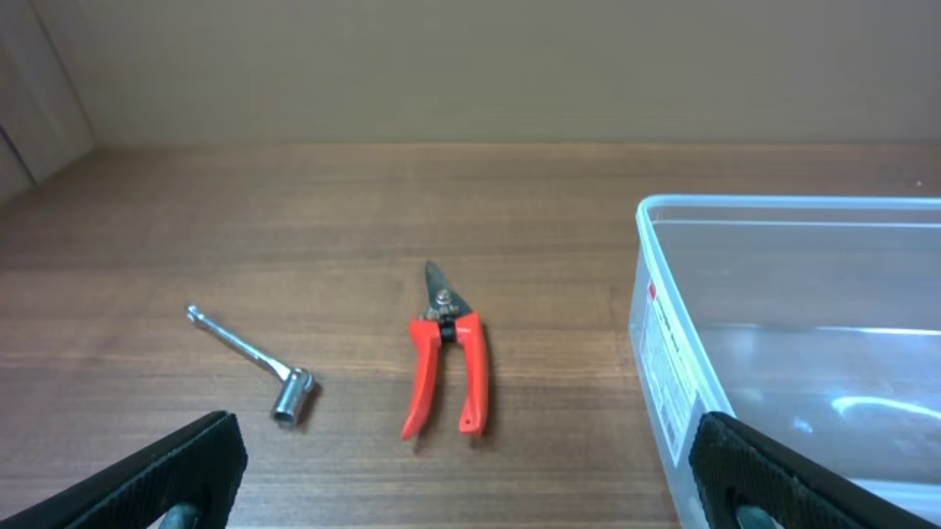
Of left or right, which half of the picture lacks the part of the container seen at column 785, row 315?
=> left
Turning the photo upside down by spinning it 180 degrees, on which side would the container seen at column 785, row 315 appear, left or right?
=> left
